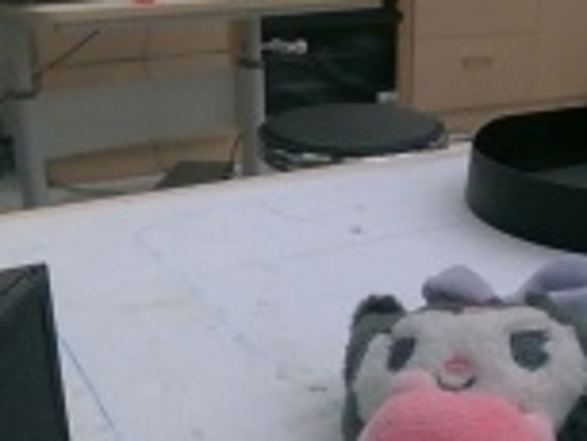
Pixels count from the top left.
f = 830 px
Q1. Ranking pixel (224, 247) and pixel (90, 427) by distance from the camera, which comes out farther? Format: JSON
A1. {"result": "pixel (224, 247)"}

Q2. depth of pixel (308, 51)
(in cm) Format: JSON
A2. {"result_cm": 276.2}

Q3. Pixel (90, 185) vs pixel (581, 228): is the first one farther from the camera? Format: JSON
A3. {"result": true}

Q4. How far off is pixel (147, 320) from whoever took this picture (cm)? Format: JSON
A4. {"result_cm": 30.0}

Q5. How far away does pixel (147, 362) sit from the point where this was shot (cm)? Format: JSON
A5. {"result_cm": 27.0}

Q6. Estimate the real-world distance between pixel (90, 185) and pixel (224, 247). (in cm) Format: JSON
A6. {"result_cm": 222.5}

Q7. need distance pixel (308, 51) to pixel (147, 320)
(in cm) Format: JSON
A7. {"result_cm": 253.4}

